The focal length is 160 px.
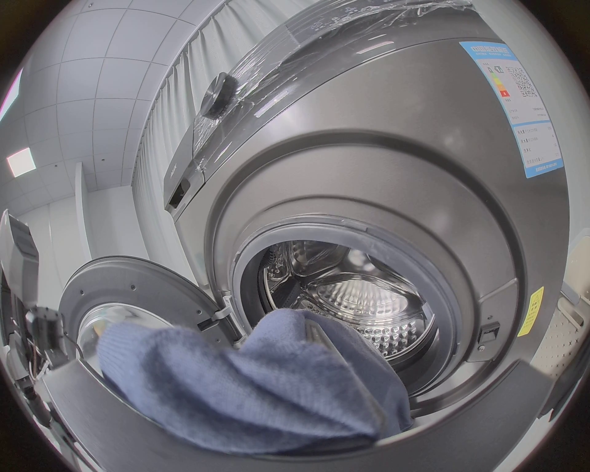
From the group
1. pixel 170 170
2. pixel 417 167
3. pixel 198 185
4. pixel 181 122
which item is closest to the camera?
pixel 417 167

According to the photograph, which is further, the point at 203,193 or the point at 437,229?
the point at 203,193

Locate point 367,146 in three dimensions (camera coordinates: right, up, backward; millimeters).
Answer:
(51, 64, -99)

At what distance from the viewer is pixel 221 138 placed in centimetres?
15.6

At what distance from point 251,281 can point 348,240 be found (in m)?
0.19

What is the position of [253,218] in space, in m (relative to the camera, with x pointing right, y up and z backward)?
(-0.050, 0.021, -0.185)

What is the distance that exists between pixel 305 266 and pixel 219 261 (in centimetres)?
33.3

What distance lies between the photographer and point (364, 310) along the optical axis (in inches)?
17.29

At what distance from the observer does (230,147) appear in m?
0.16

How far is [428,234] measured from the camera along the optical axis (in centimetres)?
9.8

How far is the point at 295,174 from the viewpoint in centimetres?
13.8

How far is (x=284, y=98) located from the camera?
0.11 meters

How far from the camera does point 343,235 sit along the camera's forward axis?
128 millimetres

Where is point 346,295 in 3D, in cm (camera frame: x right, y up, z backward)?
(16.6, -19.4, -48.6)

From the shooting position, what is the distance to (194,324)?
241 mm

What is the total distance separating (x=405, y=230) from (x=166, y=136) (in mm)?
2079

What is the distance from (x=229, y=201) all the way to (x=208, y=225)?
0.226ft

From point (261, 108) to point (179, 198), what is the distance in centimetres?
24.5

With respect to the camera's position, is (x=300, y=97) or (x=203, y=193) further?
(x=203, y=193)

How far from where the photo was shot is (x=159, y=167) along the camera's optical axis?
4.674 ft

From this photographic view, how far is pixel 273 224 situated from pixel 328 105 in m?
0.12

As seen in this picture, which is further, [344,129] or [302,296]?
[302,296]

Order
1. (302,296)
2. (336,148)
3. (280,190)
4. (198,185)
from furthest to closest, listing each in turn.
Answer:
(302,296)
(198,185)
(280,190)
(336,148)
